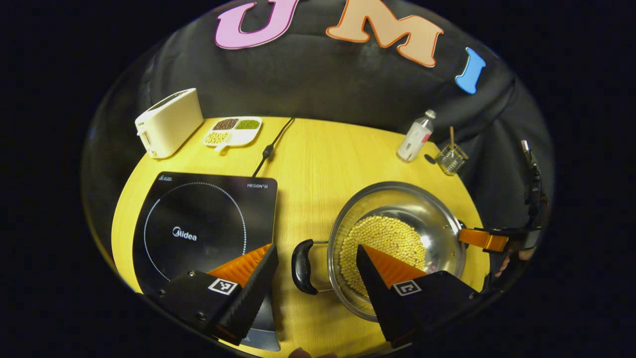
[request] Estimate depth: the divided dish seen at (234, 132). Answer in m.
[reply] 0.370 meters
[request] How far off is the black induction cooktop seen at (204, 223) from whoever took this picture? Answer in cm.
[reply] 17.1 centimeters
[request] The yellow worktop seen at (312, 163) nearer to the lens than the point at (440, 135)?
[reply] yes
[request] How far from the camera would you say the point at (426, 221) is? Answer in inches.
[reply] 9.4 inches
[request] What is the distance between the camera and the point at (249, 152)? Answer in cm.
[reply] 34.4 centimeters
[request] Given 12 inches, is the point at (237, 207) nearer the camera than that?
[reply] yes
